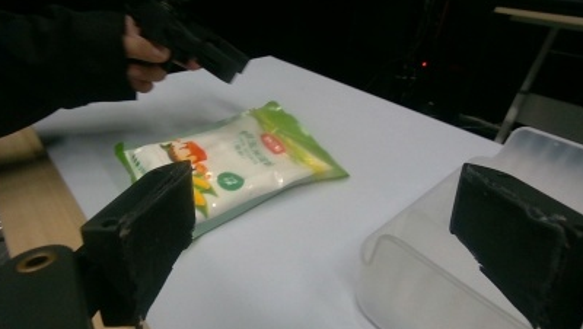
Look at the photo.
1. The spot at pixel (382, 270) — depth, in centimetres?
18 cm
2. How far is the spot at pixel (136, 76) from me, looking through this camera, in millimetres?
339 mm
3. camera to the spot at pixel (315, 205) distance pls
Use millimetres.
325 mm
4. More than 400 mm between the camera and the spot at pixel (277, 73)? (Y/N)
Y
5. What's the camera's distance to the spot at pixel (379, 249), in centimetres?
18 cm
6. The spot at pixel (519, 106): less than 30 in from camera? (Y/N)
N
